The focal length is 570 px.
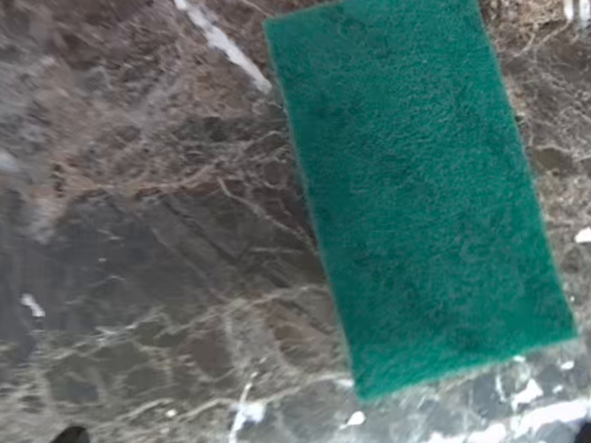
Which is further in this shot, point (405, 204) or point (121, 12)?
point (121, 12)

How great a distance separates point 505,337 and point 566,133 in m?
0.070

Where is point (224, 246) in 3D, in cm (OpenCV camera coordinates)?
(-2.5, 0.7, 20.5)

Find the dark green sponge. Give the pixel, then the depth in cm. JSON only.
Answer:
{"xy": [417, 179], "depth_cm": 17.7}

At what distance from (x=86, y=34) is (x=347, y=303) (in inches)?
5.23

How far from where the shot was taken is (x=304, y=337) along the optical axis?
202 millimetres

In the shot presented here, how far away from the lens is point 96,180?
21.0cm

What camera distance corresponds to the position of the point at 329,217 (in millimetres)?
181

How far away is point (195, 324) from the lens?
0.206 metres

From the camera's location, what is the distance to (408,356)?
0.178m

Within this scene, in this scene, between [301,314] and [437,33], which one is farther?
[301,314]

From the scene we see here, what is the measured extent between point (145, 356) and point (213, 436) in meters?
0.034

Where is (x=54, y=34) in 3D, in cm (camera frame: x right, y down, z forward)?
(-9.0, -6.7, 21.2)

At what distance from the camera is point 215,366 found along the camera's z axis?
0.674 ft

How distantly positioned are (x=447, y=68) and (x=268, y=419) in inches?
4.89

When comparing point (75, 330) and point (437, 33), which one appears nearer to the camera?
point (437, 33)

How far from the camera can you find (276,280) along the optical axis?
8.00 inches

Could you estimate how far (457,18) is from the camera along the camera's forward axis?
0.575 ft
